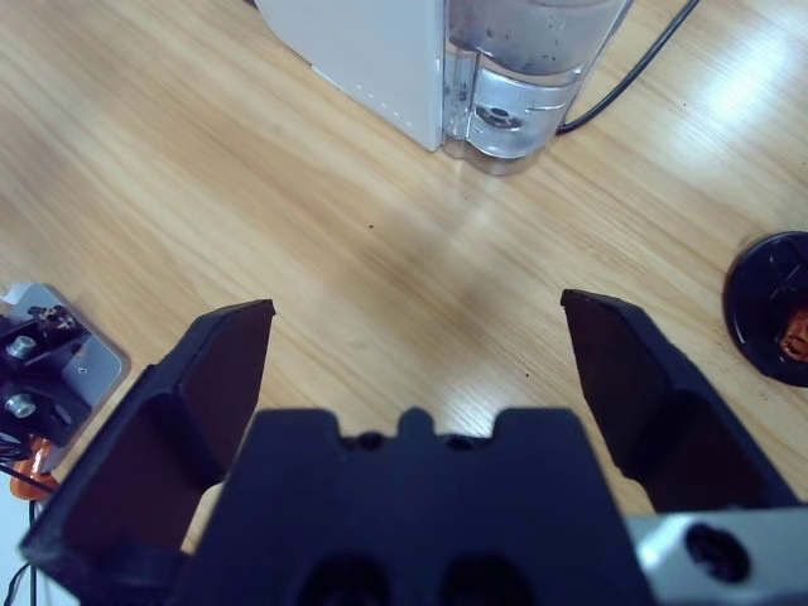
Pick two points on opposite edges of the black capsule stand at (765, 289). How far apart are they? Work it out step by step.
Real size ≈ 9.6 cm
Endpoints: (765, 237), (765, 374)
Size in the image = 374 − 237 = 137 px
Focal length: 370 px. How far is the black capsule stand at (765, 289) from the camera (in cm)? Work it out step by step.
Distance = focal length × real size ÷ size in the image = 370 × 9.6 ÷ 137 = 25.9 cm
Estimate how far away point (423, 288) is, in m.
0.28
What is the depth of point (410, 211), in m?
0.29
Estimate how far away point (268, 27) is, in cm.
31.3
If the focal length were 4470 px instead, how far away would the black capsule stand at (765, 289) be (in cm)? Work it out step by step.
Distance = focal length × real size ÷ size in the image = 4470 × 9.6 ÷ 137 = 313.2 cm
